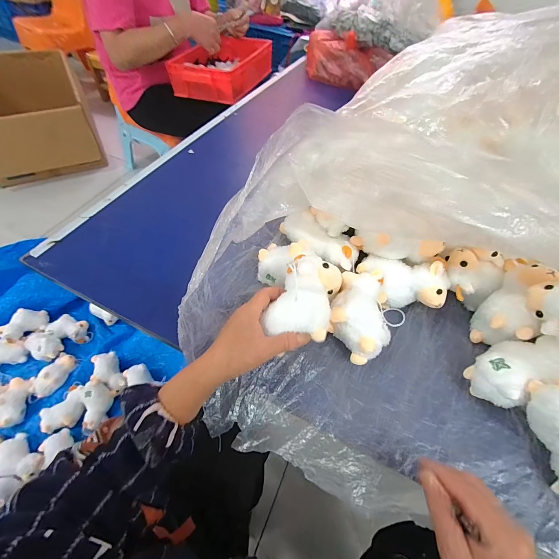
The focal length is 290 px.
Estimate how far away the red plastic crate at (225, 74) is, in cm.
107.7
